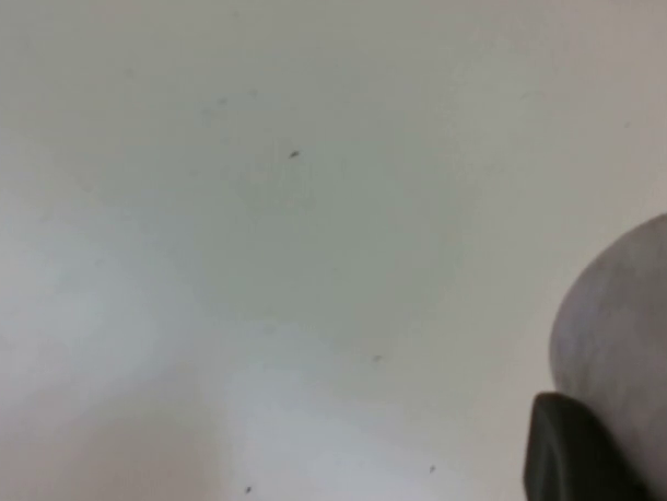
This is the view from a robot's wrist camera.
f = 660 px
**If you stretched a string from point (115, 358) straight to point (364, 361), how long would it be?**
around 9.1 cm

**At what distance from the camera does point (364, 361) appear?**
around 25.0 cm

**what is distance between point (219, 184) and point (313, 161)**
around 3.3 cm

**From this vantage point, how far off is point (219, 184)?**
around 22.9 cm

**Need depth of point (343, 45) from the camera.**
around 21.4 cm

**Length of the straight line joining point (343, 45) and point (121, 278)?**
around 10.9 cm

